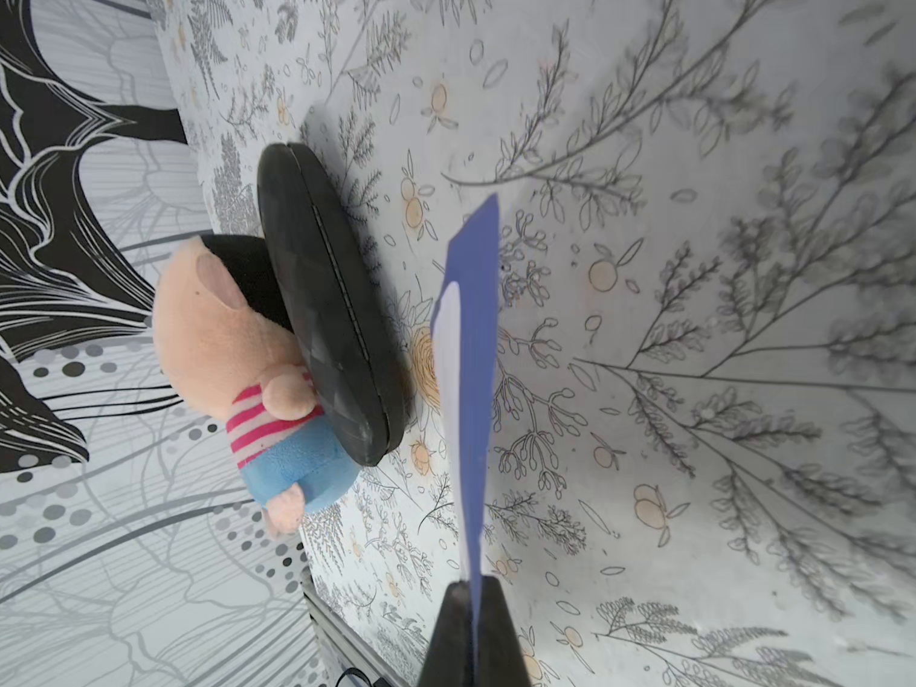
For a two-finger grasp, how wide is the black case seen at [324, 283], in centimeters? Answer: about 4.5 centimeters
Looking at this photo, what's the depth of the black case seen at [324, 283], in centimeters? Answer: about 19.2 centimeters
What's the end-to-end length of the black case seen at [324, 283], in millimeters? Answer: about 155 millimeters
